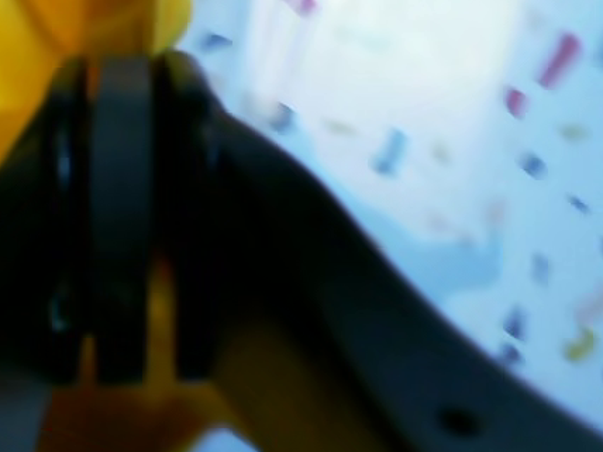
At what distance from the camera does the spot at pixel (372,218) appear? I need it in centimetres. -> 22
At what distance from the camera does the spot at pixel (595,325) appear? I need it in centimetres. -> 25
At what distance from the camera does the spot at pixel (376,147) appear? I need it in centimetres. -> 22
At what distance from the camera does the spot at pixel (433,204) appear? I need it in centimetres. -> 23
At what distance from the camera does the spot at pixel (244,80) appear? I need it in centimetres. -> 20
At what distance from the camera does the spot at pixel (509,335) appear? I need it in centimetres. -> 24
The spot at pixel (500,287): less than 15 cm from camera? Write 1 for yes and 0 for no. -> 0
